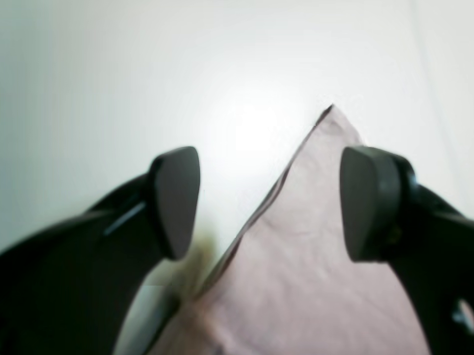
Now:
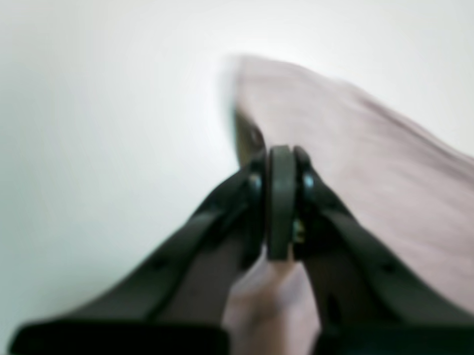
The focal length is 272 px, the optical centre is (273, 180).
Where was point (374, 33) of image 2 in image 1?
[388, 128]
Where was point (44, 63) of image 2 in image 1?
[209, 89]
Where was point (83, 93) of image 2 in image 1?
[227, 114]
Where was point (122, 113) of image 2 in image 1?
[246, 132]
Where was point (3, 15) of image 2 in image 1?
[191, 52]
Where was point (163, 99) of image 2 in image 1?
[270, 131]
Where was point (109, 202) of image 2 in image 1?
[228, 184]
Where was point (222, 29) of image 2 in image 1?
[310, 100]
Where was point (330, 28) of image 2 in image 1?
[367, 118]
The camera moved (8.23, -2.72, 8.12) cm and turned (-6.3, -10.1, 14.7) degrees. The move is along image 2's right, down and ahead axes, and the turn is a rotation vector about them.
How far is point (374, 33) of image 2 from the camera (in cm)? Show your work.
In image 1: (388, 128)
Lens distortion: small
Corrected for the turn = (388, 128) rotated by (6.3, 10.1, -14.7) degrees = (431, 52)
Disparity in x = 431 − 374 = 57 px
Pixels from centre = 431 − 273 = 158 px
Depth = (focal length × move right − pixels from centre × move ahead) / disparity = (272 × 8.23 − 158 × 8.12) / 57 = (2238.56 − 1282.96) / 57 = 955.6 / 57 = 16.8 cm
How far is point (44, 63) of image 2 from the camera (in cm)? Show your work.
In image 1: (209, 89)
Lens distortion: small
Corrected for the turn = (209, 89) rotated by (6.3, 10.1, -14.7) degrees = (231, 72)
Disparity in x = 231 − 44 = 187 px
Pixels from centre = 231 − 273 = -42 px
Depth = (focal length × move right − pixels from centre × move ahead) / disparity = (272 × 8.23 − (-42) × 8.12) / 187 = (2238.56 − (-341.04)) / 187 = 2579.6 / 187 = 13.8 cm
